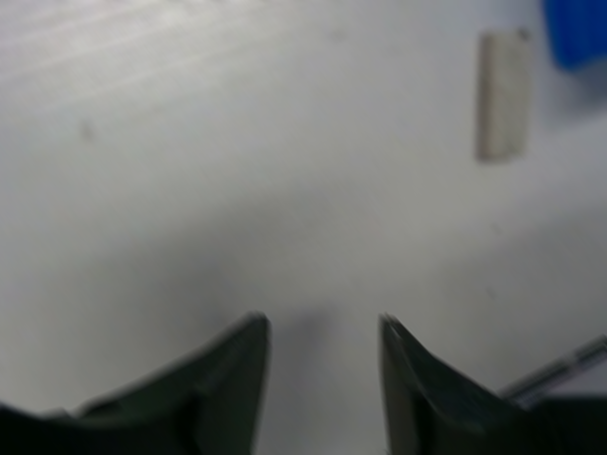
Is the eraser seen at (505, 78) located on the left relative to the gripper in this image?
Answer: nope
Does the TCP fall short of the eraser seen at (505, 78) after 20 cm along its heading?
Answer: nope
